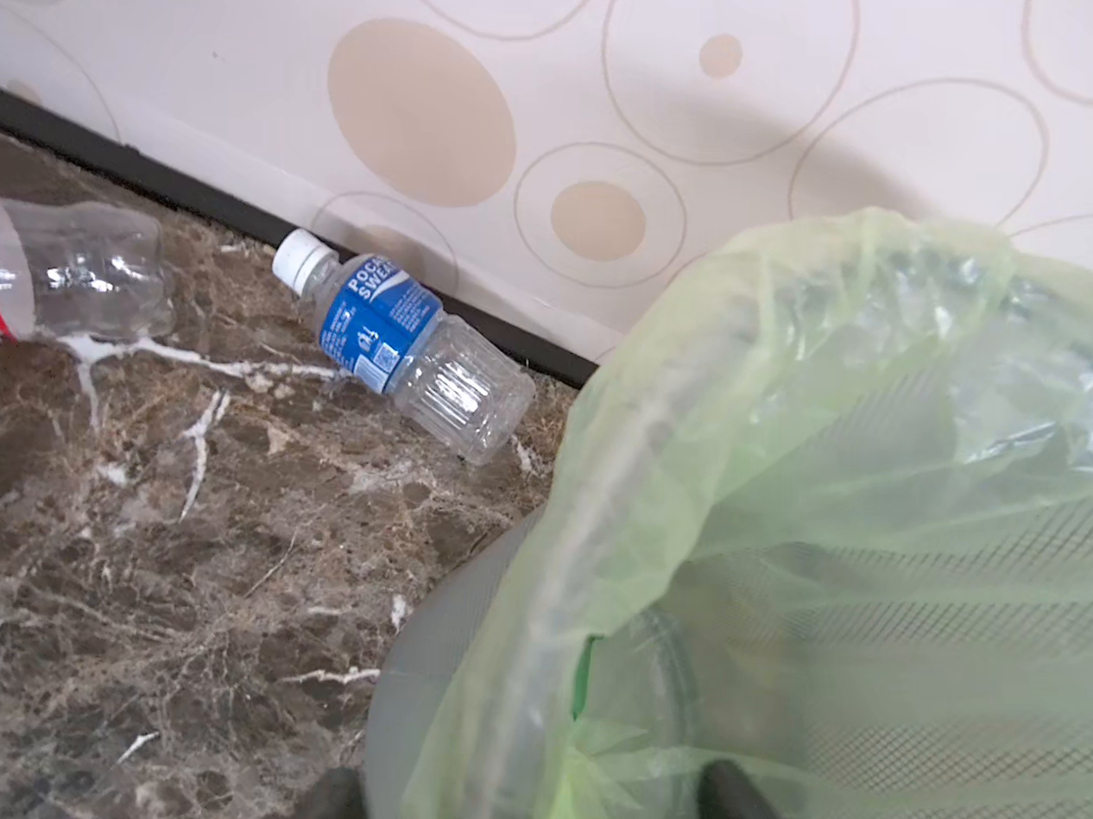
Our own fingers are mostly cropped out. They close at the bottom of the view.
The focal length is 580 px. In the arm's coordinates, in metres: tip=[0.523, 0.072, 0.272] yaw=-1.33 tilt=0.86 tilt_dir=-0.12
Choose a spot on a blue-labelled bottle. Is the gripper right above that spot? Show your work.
Blue-labelled bottle: pixel (394, 330)
Going straight down, the gripper lands at: (350, 709)
Gap right in the image ≈ 0.000 m
Gap up in the image ≈ 0.184 m
Image right, in the arm's axes = (cos(yaw), sin(yaw)) = (cos(-1.33), sin(-1.33)) = (0.238, -0.971)
Image up, in the arm's axes = (-sin(yaw), cos(yaw)) = (0.971, 0.238)
Move = gap right · image right + gap up · image up = 0.000 · (0.238, -0.971) + 0.184 · (0.971, 0.238) = (0.179, 0.044) m
New position = tip + move = (0.523, 0.072) + (0.179, 0.044) = (0.702, 0.116) m
Distance to move = √(0.179² + 0.044²) = 0.184 m
Lined up (within 0.02 m)? 0.184 ≥ 0.02, so no
